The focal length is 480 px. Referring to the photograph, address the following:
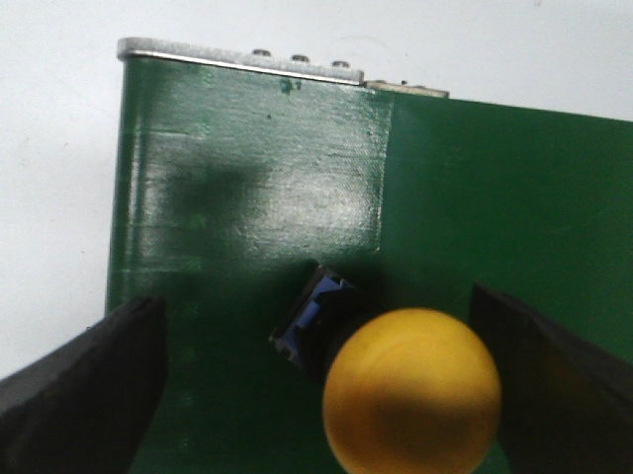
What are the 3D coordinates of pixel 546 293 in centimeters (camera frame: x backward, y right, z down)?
(-18.5, 8.7, 3.0)

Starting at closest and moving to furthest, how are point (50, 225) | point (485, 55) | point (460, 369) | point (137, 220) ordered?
point (460, 369)
point (137, 220)
point (50, 225)
point (485, 55)

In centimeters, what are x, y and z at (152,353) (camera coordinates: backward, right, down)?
(-10.1, -3.4, 2.9)

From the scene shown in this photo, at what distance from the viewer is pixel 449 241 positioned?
0.177 m

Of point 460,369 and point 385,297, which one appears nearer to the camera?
point 460,369

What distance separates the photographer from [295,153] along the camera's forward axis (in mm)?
166

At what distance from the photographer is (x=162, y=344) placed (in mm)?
106

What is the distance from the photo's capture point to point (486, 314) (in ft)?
0.356

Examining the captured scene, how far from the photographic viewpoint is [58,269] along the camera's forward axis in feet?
0.716

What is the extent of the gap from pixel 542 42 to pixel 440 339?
0.209 meters

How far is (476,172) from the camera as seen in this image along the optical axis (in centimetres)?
17.7

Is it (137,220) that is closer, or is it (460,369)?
(460,369)

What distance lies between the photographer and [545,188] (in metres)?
0.182

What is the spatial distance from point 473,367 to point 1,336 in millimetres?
207

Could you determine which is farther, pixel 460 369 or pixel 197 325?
pixel 197 325

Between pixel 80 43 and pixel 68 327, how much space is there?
0.415 feet

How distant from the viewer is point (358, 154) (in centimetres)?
17.0

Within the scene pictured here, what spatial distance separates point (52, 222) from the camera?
0.713 ft

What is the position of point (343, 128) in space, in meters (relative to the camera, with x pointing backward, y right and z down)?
(-0.168, 0.009, -0.030)

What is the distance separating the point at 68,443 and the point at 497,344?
0.081 metres

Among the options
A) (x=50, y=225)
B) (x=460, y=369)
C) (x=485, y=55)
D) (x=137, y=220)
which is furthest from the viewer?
(x=485, y=55)

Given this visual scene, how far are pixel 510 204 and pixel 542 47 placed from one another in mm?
119

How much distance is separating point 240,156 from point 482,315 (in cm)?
9.2
